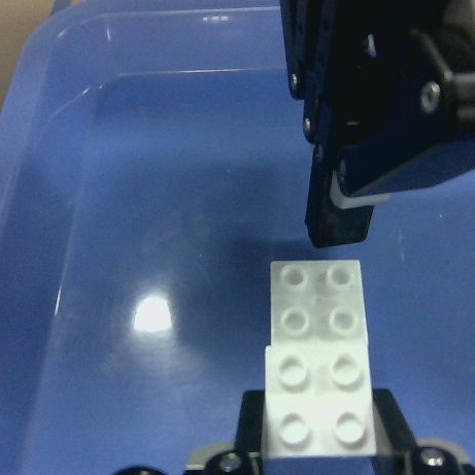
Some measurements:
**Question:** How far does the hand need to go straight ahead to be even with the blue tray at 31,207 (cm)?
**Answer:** approximately 3.0 cm

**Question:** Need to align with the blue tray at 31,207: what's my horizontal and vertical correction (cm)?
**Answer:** left by 10.8 cm, up by 7.1 cm

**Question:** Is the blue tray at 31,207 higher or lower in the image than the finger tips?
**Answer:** higher

